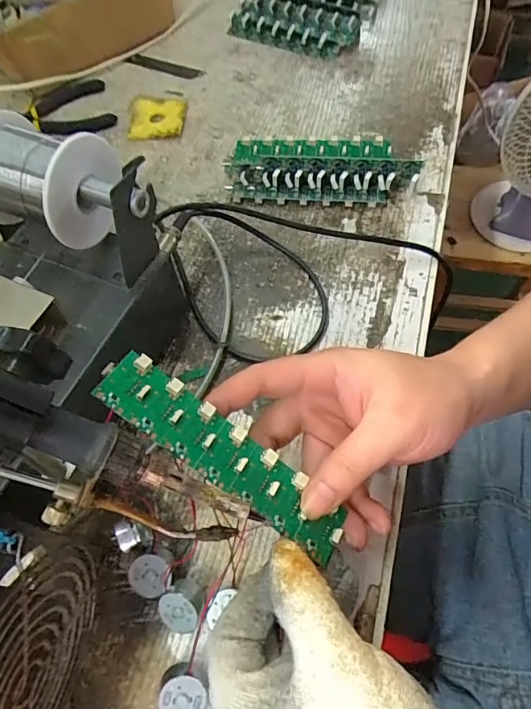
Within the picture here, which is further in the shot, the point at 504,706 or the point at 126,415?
the point at 504,706

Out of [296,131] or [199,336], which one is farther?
[296,131]

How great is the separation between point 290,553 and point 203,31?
582mm

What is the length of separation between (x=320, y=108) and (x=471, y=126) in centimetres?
74.3

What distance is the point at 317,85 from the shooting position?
478mm

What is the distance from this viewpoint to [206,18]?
54.8 cm

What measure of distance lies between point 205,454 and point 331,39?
0.479m

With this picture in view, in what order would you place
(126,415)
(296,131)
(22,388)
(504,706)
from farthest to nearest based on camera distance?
1. (296,131)
2. (504,706)
3. (126,415)
4. (22,388)

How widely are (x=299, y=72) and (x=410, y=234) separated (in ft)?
0.805

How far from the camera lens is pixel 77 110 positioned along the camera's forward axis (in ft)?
1.544

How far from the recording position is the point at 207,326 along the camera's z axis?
1.154ft

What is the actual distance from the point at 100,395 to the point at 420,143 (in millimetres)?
379

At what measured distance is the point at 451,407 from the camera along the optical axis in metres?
0.229

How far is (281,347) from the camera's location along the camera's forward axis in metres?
0.342

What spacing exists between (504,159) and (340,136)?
291mm

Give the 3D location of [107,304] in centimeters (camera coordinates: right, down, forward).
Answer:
(-9.8, -3.1, 28.4)

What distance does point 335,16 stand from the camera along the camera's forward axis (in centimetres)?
48.6

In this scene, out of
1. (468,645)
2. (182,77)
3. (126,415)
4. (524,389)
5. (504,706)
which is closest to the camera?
(126,415)

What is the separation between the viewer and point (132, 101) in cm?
48.1

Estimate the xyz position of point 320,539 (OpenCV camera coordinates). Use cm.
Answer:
(2.7, 9.1, 22.7)

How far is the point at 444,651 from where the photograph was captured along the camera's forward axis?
380 millimetres

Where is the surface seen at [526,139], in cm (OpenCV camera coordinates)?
(32.2, -26.5, 56.7)

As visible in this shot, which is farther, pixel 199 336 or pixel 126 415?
pixel 199 336
